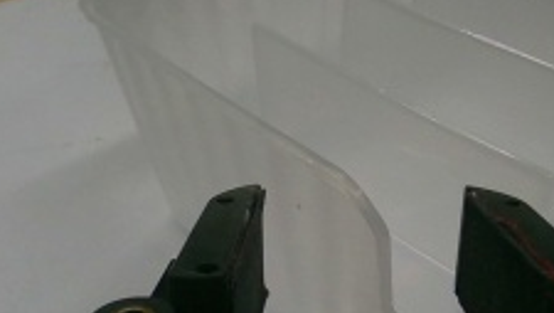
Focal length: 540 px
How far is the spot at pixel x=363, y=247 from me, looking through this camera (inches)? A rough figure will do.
4in
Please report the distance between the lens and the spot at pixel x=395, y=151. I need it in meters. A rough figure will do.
0.20m
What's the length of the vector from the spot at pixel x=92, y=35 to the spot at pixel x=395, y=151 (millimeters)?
230mm
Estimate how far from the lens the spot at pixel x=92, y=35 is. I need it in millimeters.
348mm
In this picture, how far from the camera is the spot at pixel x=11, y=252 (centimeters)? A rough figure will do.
21cm
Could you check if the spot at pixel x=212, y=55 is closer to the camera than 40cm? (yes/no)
yes
